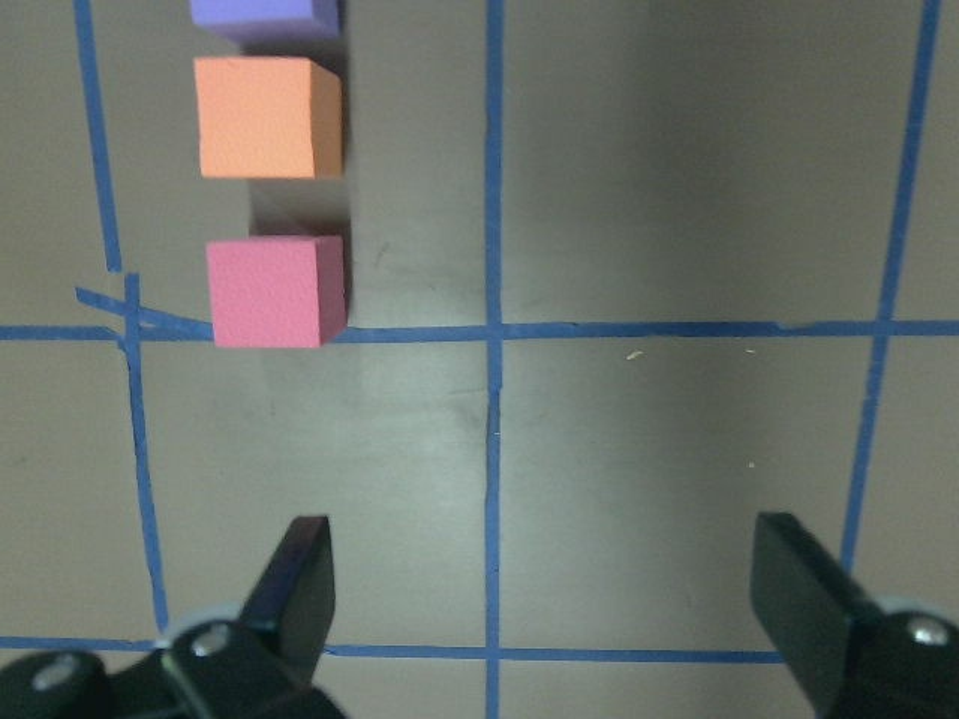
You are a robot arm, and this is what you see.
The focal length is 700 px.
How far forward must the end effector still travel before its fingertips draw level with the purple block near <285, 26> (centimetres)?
23.5 centimetres

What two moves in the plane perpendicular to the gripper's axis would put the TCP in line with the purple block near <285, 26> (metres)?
0.123 metres to the left, then 0.163 metres up

